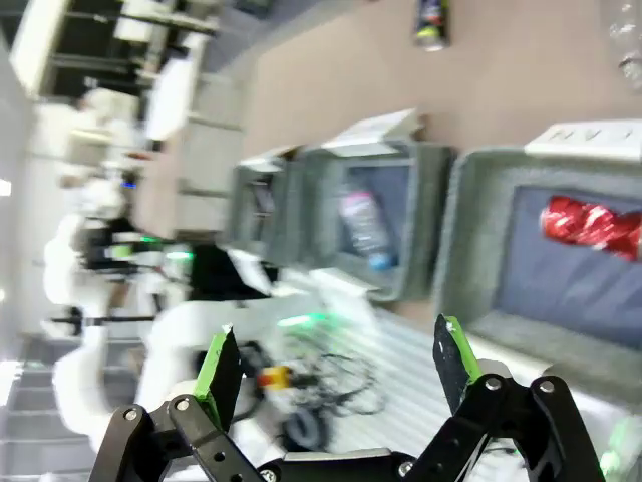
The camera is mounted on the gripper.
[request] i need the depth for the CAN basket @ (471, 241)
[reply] 43.5 cm
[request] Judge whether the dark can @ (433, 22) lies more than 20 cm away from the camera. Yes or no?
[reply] yes
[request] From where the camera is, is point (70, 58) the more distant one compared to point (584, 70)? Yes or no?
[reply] yes
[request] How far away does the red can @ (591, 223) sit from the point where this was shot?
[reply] 30.5 cm
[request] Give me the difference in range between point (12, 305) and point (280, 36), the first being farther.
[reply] 99.2 cm
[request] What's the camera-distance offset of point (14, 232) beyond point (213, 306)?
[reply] 285.2 cm
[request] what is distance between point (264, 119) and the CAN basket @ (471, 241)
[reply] 74.5 cm
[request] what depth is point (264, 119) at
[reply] 98.8 cm
